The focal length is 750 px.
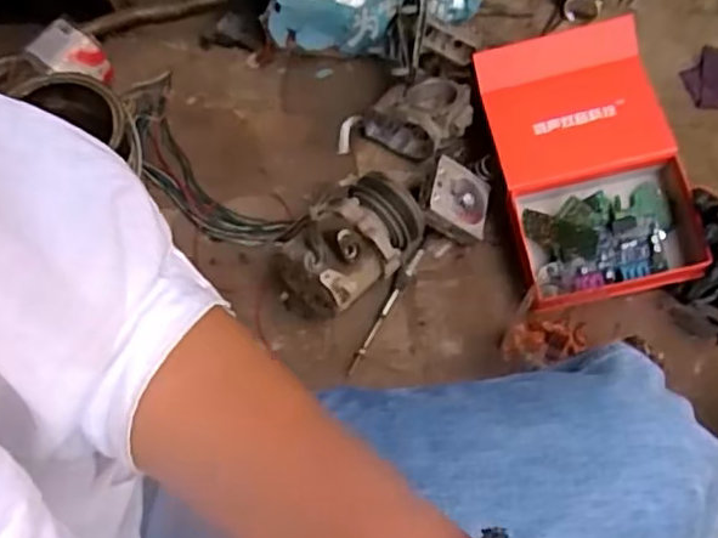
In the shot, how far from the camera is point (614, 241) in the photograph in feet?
2.926

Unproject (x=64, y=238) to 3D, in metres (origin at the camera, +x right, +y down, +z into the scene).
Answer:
(-0.109, -0.011, 0.279)

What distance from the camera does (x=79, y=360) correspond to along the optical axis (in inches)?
11.49

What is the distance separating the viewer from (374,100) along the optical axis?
1051 millimetres

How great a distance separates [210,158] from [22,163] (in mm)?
767

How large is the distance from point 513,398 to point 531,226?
21.34 inches

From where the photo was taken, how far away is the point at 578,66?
96.7 centimetres

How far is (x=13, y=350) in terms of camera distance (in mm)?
270

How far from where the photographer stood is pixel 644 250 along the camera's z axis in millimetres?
885

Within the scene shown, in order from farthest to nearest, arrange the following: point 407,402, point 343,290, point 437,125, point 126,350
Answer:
point 437,125 > point 343,290 > point 407,402 > point 126,350

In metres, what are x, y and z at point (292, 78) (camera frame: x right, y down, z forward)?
(-0.098, -0.278, 1.104)

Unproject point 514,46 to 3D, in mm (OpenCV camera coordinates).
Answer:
(201, -287, 981)

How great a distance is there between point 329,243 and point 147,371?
21.35 inches

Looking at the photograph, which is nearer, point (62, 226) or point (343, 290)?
point (62, 226)

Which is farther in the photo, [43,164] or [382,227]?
[382,227]

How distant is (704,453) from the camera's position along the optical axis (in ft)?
1.353

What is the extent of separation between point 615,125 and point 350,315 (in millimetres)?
400

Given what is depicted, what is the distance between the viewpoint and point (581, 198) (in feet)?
3.118

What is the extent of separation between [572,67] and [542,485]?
0.711m

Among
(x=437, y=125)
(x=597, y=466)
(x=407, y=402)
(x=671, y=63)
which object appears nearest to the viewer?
(x=597, y=466)

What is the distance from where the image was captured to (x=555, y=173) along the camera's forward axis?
3.021 ft

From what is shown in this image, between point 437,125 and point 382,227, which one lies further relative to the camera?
point 437,125

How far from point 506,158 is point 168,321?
2.328ft
